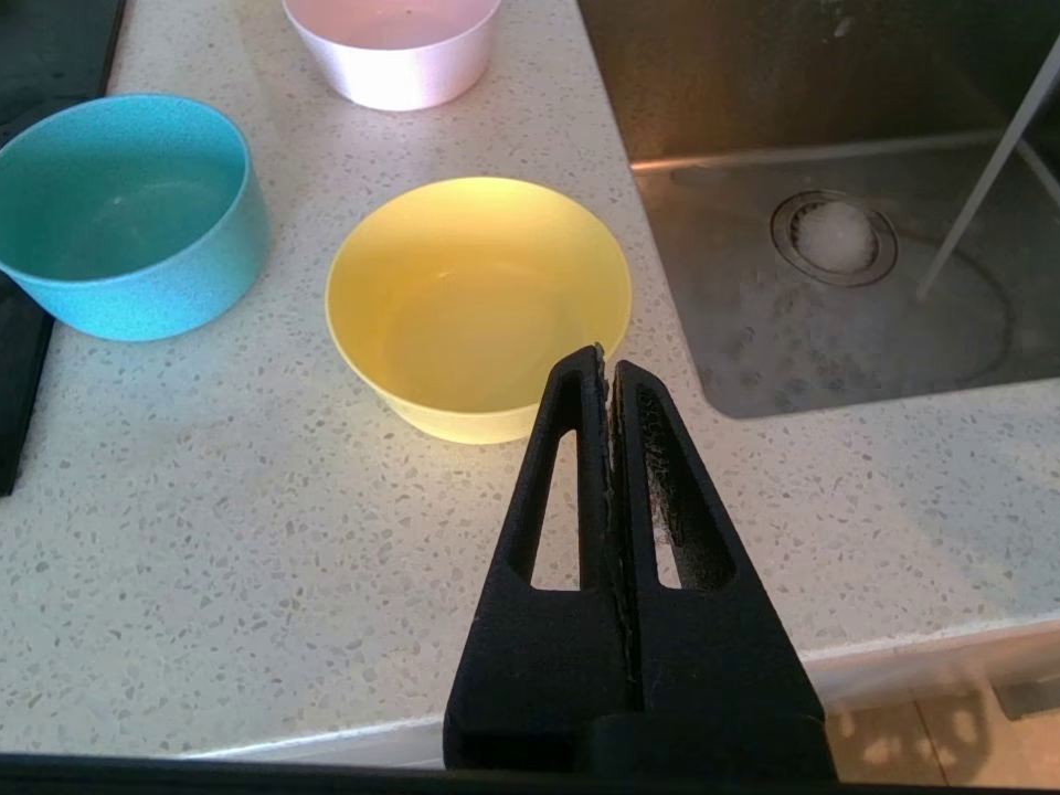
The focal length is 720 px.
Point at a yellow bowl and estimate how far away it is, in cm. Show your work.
Location: (479, 304)
Edge pixels: (376, 392), (576, 202)
Span in the image = √((576 − 376)² + (392 − 202)²) = 276 px
Actual span ≈ 11.9 cm
Distance = focal length × actual span / span in the image = 720 × 11.9 / 276 = 31.0 cm
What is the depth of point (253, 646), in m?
0.259
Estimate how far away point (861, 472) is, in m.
0.295
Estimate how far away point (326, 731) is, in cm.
24.4
